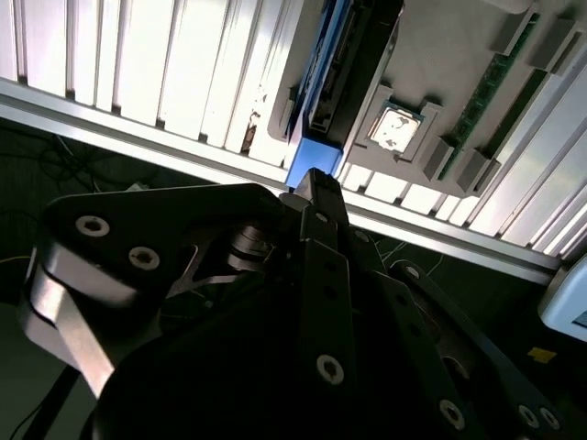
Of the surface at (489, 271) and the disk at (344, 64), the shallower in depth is the disk at (344, 64).
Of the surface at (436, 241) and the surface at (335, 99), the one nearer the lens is the surface at (335, 99).
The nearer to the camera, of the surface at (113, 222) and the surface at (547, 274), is the surface at (113, 222).
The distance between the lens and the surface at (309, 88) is 7.6 inches.
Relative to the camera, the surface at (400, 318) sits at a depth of 3.4 inches.
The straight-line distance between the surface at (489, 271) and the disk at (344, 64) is 62.5 inches.
